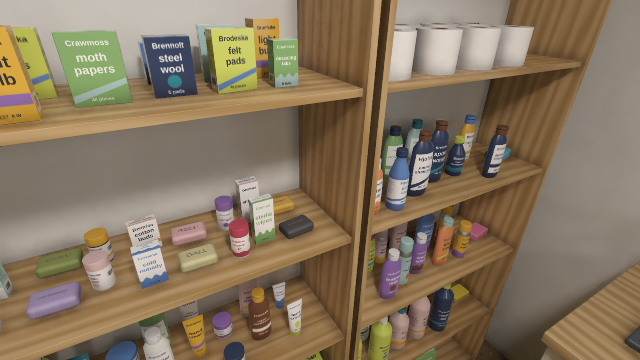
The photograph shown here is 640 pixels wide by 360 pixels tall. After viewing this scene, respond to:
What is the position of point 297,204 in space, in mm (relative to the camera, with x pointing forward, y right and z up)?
(951, -63, -69)

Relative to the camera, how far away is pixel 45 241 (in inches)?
29.24

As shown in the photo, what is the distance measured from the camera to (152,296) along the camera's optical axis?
65.0cm

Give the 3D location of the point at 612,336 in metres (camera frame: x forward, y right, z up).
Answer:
(0.890, 0.772, -0.413)

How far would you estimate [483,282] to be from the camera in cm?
153.0

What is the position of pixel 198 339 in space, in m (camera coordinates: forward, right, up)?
(0.897, -0.323, -0.424)

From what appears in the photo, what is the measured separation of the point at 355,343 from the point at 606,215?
1.039m

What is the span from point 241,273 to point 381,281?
1.766 ft

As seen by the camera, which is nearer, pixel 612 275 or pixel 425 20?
pixel 425 20

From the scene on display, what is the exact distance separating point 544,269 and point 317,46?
142.0 cm

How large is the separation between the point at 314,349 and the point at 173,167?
2.053 ft

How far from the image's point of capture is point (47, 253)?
75.3 centimetres

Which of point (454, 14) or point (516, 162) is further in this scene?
point (516, 162)

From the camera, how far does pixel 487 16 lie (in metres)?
1.136

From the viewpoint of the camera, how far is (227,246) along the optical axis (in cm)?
78.5

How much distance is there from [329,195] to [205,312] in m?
0.566

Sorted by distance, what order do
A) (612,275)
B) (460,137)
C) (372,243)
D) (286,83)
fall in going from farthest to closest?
(612,275) > (372,243) > (460,137) > (286,83)

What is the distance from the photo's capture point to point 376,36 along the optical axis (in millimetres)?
605

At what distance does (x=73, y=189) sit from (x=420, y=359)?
4.722 ft

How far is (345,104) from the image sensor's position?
71.9 centimetres

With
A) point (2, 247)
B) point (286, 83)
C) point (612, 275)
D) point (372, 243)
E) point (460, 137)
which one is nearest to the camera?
point (286, 83)

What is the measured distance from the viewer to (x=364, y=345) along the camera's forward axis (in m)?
1.364

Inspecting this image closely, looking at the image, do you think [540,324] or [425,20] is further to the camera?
[540,324]
